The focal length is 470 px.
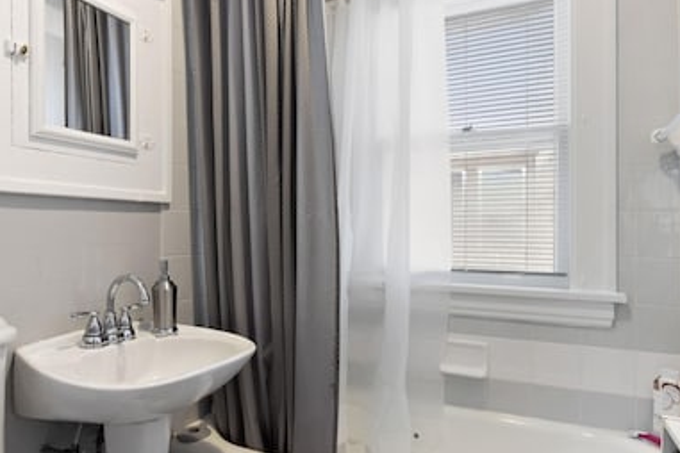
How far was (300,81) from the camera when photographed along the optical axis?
130 cm

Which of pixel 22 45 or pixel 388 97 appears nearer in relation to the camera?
pixel 22 45

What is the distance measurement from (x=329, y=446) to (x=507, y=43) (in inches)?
61.4

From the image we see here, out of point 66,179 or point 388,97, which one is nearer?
point 66,179

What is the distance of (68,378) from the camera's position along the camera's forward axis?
34.2 inches

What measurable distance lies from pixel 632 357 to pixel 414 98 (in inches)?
43.9

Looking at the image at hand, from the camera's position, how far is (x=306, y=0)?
131cm

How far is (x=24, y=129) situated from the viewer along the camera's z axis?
1031 millimetres

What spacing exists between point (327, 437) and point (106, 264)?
78 centimetres

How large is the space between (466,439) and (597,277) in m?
0.71

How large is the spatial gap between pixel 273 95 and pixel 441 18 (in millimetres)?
704

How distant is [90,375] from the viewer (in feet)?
3.24

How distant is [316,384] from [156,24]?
46.8 inches

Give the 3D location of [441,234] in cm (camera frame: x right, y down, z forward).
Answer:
(33, 3, 162)

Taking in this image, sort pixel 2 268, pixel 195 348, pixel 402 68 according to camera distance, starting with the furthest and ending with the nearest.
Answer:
pixel 402 68 > pixel 195 348 > pixel 2 268

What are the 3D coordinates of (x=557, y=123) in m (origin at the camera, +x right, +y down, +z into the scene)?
(0.76, -0.36, 1.76)

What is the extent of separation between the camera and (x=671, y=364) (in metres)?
1.59

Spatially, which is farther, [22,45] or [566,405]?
[566,405]

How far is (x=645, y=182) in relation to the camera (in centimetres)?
163

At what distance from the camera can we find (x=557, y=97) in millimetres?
1767

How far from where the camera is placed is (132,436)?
39.6 inches

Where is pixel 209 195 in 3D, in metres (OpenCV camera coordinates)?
(-0.42, -0.10, 1.46)

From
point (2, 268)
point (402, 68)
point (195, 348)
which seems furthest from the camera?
point (402, 68)
